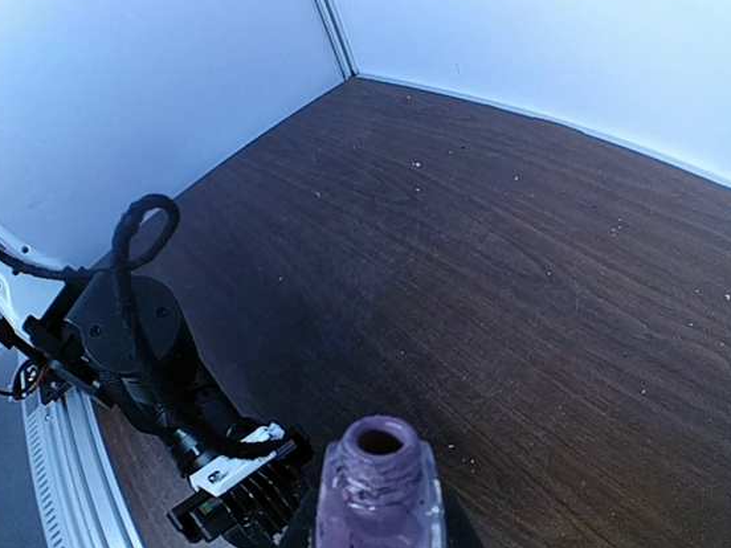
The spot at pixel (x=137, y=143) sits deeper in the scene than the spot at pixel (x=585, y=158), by 0.217m.
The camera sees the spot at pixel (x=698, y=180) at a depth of 0.423m.
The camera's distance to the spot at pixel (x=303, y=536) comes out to 0.070m.
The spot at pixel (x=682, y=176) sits 0.436m from the camera.
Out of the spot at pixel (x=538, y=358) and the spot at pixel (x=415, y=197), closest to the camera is the spot at pixel (x=538, y=358).
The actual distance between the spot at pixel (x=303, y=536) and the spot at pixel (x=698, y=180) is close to 0.560m.
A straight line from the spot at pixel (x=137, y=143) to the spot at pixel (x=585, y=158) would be 0.731m long.
